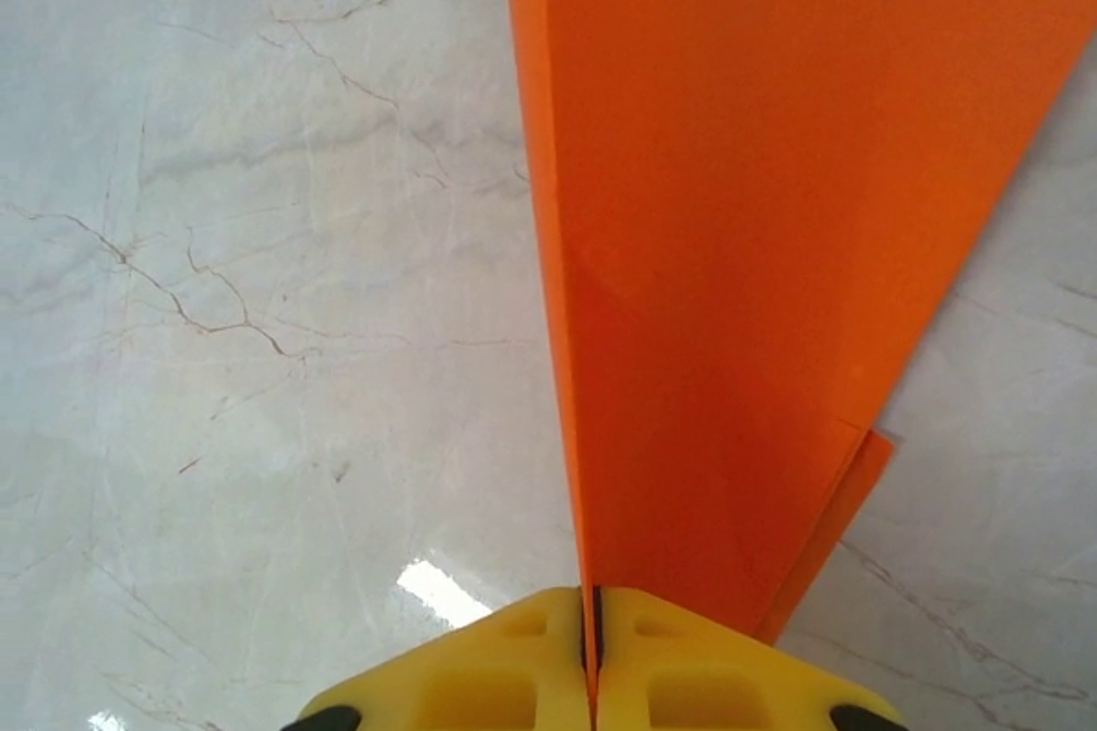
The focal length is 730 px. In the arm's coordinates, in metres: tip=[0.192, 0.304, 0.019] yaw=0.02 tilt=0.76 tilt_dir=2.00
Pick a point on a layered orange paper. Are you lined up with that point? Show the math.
Layered orange paper: pixel (785, 104)
Where the gripper would land if it went straight down: (619, 618)
Error right in the image ≈ 0.028 m
Error up in the image ≈ 0.070 m
Image right, in the arm's axes = (cos(yaw), sin(yaw)) = (cos(0.02), sin(0.02)) = (1.000, 0.020)
Image up, in the arm's axes = (-sin(yaw), cos(yaw)) = (-0.020, 1.000)
Move = error right × image right + error up × image up = 0.028 × (1.000, 0.020) + 0.070 × (-0.020, 1.000) = (0.027, 0.071) m
Goal = tip + move = (0.192, 0.304) + (0.027, 0.071) = (0.219, 0.375) m
Distance to move = √(0.027² + 0.071²) = 0.076 m
Lined up (within 0.02 m)? 0.076 ≥ 0.02, so no
